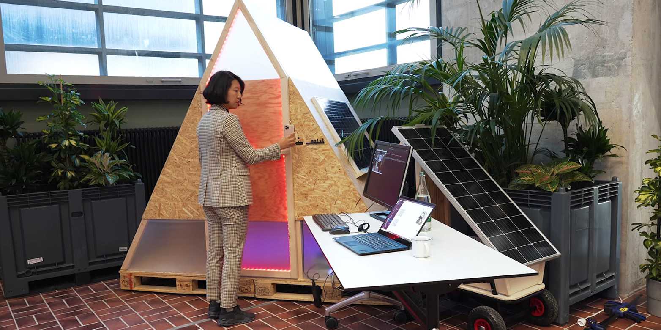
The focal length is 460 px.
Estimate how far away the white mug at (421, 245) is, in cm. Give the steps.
Opposite edges: (421, 235), (421, 258)
Real size ≈ 10.3 cm
Size in the image = 258 - 235 = 23 px
Distance = focal length * real size / size in the image = 460 * 10.3 / 23 = 206.0 cm
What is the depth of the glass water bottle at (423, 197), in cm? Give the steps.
Opposite edges: (419, 173), (430, 229)
Real size ≈ 32.3 cm
Size in the image = sqrt((430 - 419)^2 + (229 - 173)^2) = 57 px
Distance = focal length * real size / size in the image = 460 * 32.3 / 57 = 260.7 cm
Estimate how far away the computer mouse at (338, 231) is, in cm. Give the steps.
Opposite edges: (329, 232), (350, 231)
Real size ≈ 11.7 cm
Size in the image = sqrt((350 - 329)^2 + (232 - 231)^2) = 21 px
Distance = focal length * real size / size in the image = 460 * 11.7 / 21 = 256.3 cm
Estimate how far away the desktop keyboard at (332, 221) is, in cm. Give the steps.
Opposite edges: (312, 215), (348, 227)
Real size ≈ 23.8 cm
Size in the image = sqrt((348 - 312)^2 + (227 - 215)^2) = 38 px
Distance = focal length * real size / size in the image = 460 * 23.8 / 38 = 288.1 cm
